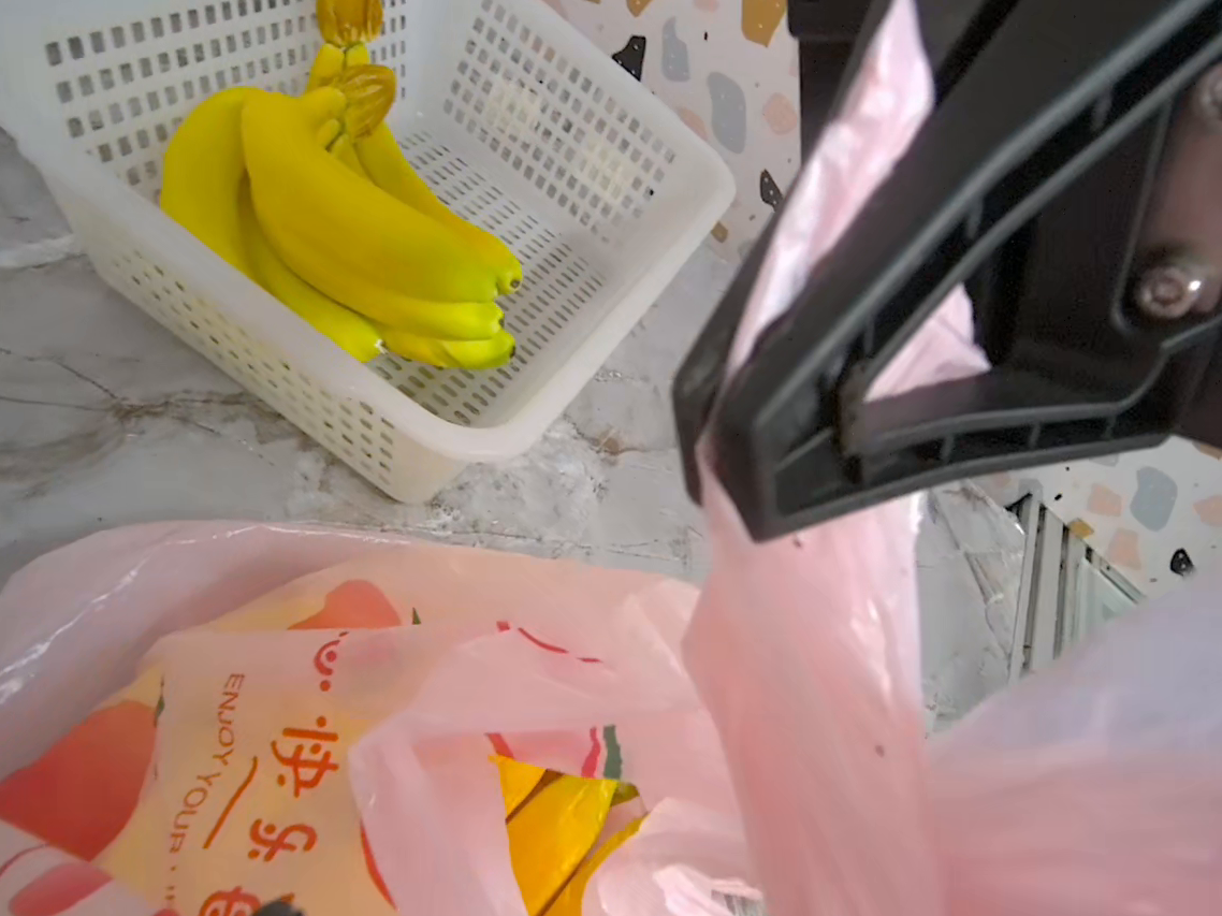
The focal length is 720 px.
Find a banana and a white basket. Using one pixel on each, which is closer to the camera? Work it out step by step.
Banana: at (333, 220), depth ≈ 32.3 cm
White basket: at (541, 140), depth ≈ 52.5 cm
Comparison: 32.3 < 52.5
Closer: banana
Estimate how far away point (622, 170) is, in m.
0.518
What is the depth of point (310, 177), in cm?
32.3
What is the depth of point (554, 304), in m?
0.498
